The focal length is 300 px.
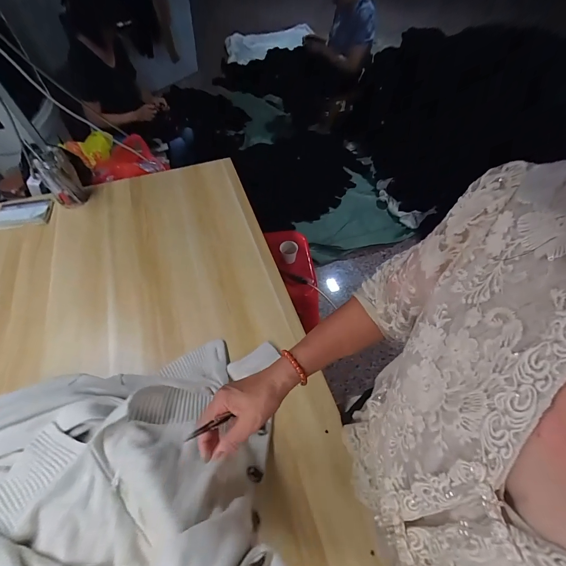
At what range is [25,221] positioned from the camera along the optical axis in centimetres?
84.3

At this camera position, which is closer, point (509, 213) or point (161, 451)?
point (509, 213)

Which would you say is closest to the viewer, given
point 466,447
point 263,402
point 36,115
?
point 466,447

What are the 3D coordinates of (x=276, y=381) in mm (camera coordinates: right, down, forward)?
(-8, 125, 390)

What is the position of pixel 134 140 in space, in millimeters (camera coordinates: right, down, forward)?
(-554, -533, 1138)

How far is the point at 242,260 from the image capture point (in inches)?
33.44

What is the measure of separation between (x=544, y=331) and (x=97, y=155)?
1301 millimetres

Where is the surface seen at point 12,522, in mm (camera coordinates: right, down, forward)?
(-345, 305, 389)

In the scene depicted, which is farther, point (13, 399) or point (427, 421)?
point (13, 399)

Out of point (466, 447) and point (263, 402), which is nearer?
point (466, 447)

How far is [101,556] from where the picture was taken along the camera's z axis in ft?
1.301

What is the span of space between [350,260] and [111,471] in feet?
4.873

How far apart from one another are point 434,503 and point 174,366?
0.520 m

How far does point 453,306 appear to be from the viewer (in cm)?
25.0

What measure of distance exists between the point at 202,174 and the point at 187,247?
0.273 metres

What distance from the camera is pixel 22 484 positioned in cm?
40.8

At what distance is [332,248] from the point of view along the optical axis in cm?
169.0

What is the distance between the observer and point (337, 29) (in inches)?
86.34

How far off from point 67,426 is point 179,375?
20.9 cm

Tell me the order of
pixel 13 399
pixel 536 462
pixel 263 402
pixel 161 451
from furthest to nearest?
pixel 13 399 → pixel 161 451 → pixel 263 402 → pixel 536 462

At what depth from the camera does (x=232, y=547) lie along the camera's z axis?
0.986ft

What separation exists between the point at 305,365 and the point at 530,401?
25.1cm

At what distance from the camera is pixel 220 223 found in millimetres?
891
